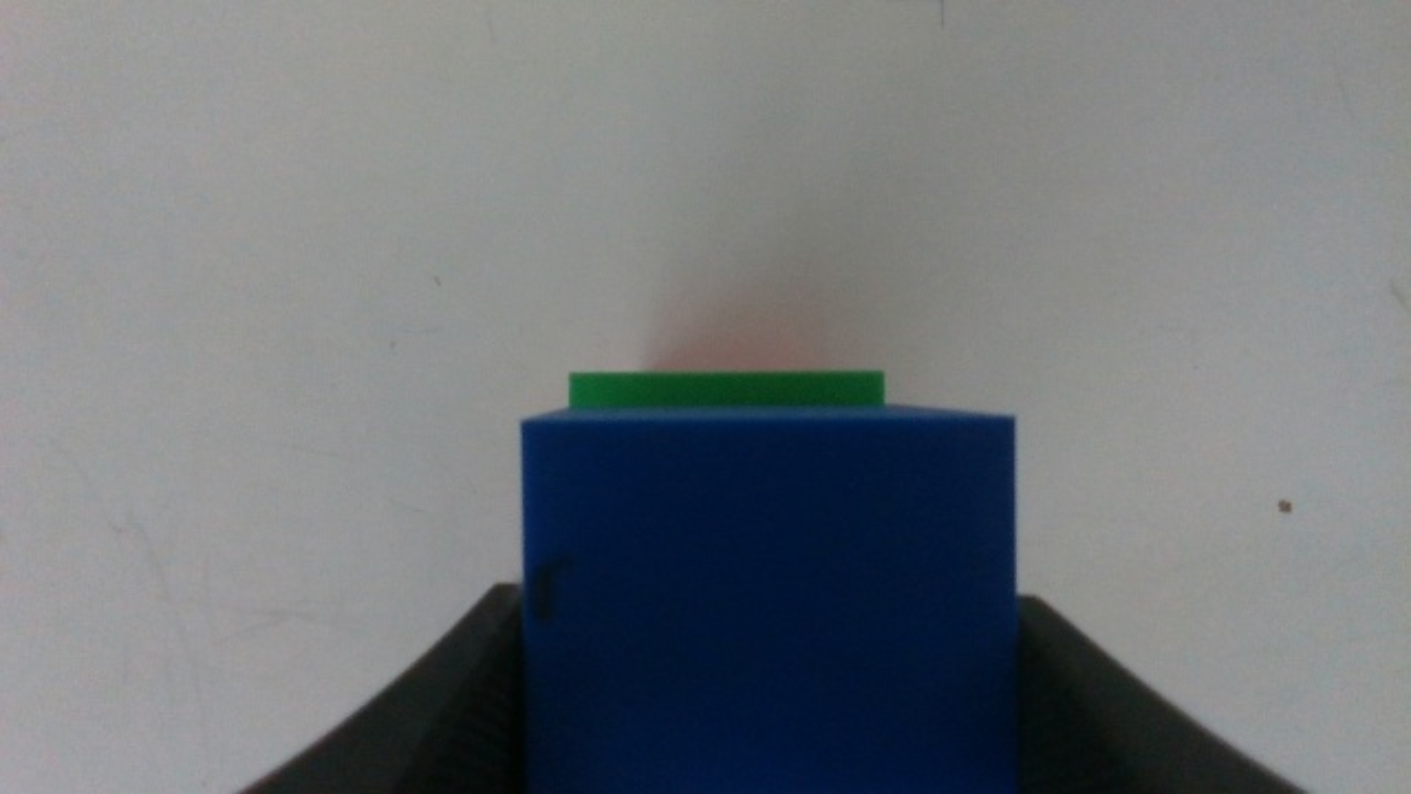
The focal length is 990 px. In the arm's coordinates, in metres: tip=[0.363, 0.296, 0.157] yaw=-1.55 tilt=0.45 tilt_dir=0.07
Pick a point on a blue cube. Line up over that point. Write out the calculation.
Blue cube: pixel (768, 596)
Where the gripper would land: (752, 671)
Error right in the image: about 0.001 m
Error up in the image: about 0.010 m
Image right, in the arm's axes = (cos(yaw), sin(yaw)) = (cos(-1.55), sin(-1.55)) = (0.021, -1.000)
Image up, in the arm's axes = (-sin(yaw), cos(yaw)) = (1.000, 0.021)
Move = error right * image right + error up * image up = 0.001 * (0.021, -1.000) + 0.010 * (1.000, 0.021) = (0.010, -0.001) m
Goal = tip + move = (0.363, 0.296) + (0.010, -0.001) = (0.373, 0.295) m
Length of the move = sqrt(0.010^2 + (-0.001)^2) = 0.010 m
Lined up already (within 0.02 m)? 0.010 < 0.02, so yes
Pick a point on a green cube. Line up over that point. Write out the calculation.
Green cube: pixel (724, 389)
Where the gripper would land: (752, 671)
Error right in the image: about -0.004 m
Error up in the image: about 0.048 m
Image right, in the arm's axes = (cos(yaw), sin(yaw)) = (cos(-1.55), sin(-1.55)) = (0.021, -1.000)
Image up, in the arm's axes = (-sin(yaw), cos(yaw)) = (1.000, 0.021)
Move = error right * image right + error up * image up = -0.004 * (0.021, -1.000) + 0.048 * (1.000, 0.021) = (0.048, 0.005) m
Goal = tip + move = (0.363, 0.296) + (0.048, 0.005) = (0.411, 0.301) m
Length of the move = sqrt(0.048^2 + 0.005^2) = 0.048 m
Lined up already (within 0.02 m)? 0.048 >= 0.02, so no
